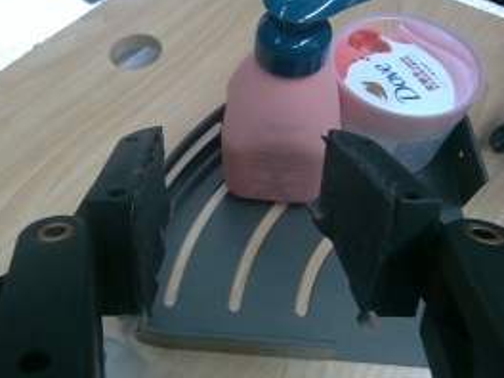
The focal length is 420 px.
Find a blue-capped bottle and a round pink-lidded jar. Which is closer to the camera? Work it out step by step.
Blue-capped bottle: pixel (283, 109), depth: about 21.7 cm
Round pink-lidded jar: pixel (407, 65), depth: about 26.5 cm
Comparison: 21.7 < 26.5
Answer: blue-capped bottle
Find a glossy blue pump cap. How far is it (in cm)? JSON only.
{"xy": [302, 0], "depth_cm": 18.8}
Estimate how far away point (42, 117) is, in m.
0.352
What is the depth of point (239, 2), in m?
0.428
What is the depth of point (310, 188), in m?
0.265
